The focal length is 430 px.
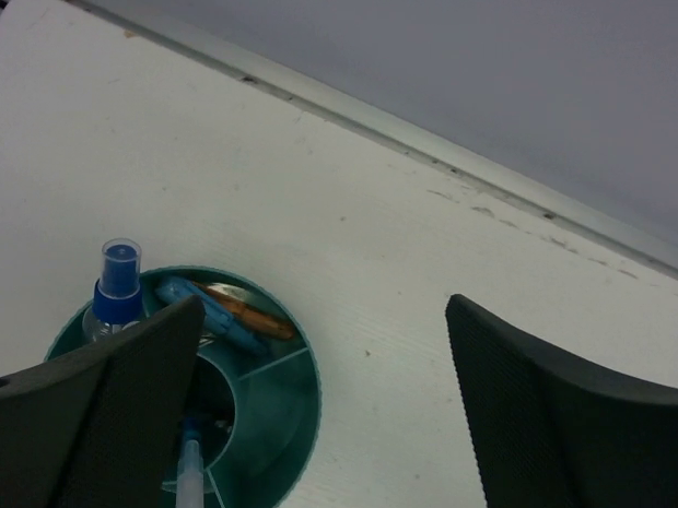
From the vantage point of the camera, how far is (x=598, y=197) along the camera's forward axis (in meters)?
0.376

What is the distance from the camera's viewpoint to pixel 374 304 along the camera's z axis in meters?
0.343

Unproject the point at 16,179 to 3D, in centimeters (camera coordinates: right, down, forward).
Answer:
(-24.4, -5.6, 32.2)

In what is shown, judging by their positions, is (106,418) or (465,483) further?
(465,483)

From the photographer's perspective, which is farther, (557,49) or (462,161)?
(462,161)

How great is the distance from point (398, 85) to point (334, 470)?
0.306 metres

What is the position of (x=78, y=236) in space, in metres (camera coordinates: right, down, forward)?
(-0.197, -0.013, 0.321)

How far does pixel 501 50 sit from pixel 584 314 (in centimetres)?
23.3

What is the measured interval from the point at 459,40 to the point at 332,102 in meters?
0.129

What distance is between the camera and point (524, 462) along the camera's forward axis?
0.094 m

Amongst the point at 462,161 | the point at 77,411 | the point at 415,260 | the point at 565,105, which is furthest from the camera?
the point at 462,161

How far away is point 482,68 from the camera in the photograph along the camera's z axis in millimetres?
291

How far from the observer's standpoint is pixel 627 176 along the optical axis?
0.336 m

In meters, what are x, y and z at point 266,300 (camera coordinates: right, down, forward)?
(-0.043, 0.028, 0.252)

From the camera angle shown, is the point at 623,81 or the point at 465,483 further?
the point at 465,483

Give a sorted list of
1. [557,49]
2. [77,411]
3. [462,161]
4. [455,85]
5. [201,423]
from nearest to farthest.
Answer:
[77,411], [201,423], [557,49], [455,85], [462,161]

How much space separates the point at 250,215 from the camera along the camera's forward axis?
341 millimetres

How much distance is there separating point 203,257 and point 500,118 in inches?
10.07

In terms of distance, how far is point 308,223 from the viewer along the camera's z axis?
0.346m

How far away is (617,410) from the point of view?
65 mm

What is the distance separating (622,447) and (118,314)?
0.212 meters

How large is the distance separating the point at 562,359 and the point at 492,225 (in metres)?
0.289

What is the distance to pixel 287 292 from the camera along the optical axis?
33.5 cm
